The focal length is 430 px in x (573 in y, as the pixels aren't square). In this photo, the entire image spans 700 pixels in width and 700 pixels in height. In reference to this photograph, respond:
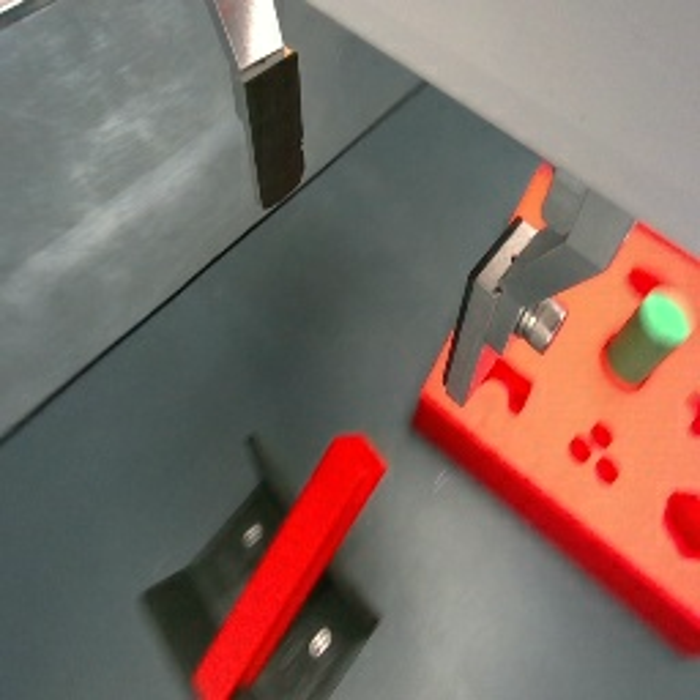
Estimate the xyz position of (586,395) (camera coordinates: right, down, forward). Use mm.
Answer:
(188, 26, 325)

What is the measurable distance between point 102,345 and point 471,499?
13.31 inches

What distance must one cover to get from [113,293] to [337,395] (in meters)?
0.215

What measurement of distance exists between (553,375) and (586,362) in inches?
1.19

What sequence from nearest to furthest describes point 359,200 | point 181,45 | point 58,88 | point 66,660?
point 66,660
point 58,88
point 181,45
point 359,200

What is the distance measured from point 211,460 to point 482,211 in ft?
1.101

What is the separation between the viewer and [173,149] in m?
0.401

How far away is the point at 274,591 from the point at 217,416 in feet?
0.517

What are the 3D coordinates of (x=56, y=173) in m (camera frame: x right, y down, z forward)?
(-0.244, -0.113, 0.360)

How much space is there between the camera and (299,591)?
25.8 centimetres

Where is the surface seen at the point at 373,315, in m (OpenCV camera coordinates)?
(0.030, -0.025, 0.410)

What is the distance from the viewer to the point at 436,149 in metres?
0.498

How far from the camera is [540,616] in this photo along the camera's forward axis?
1.025 ft

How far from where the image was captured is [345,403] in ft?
1.232

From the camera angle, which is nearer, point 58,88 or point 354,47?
point 58,88

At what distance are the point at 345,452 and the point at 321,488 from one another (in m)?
0.020

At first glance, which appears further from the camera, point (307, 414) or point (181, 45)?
point (181, 45)

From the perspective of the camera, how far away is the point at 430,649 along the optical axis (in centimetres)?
30.4

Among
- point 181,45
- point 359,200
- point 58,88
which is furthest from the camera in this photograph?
point 359,200

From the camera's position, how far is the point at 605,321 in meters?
0.350

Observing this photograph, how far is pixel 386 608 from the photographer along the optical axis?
1.031 feet

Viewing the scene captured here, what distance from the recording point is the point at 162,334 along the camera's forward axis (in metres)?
0.400

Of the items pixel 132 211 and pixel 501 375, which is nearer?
pixel 501 375
